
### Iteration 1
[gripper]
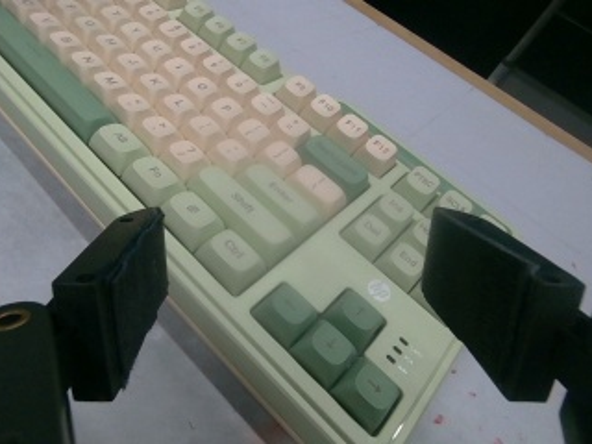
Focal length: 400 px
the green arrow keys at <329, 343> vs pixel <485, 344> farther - The green arrow keys at <329, 343>

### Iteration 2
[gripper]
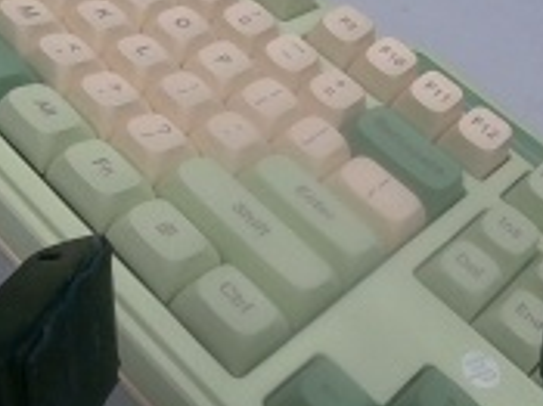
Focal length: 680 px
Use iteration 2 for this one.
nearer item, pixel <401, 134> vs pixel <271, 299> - Pixel <271, 299>
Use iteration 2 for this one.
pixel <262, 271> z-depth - 16 cm
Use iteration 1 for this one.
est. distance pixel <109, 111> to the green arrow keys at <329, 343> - 14 cm
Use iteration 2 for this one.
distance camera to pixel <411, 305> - 17 cm
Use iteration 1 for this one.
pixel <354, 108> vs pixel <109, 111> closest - Pixel <109, 111>
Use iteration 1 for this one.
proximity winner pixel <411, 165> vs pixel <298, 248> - Pixel <298, 248>
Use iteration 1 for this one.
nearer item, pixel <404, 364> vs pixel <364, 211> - Pixel <404, 364>
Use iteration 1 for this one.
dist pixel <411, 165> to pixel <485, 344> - 15 cm
